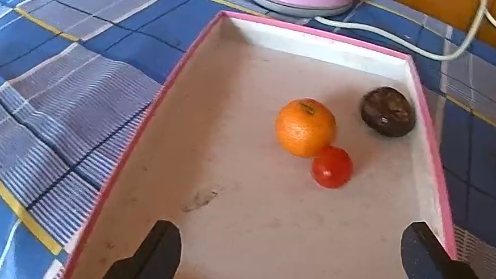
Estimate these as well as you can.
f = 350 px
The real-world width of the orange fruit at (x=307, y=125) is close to 38 millimeters.
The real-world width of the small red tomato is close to 26 millimeters.
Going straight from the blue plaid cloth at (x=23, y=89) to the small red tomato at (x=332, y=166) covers 264 millimeters.
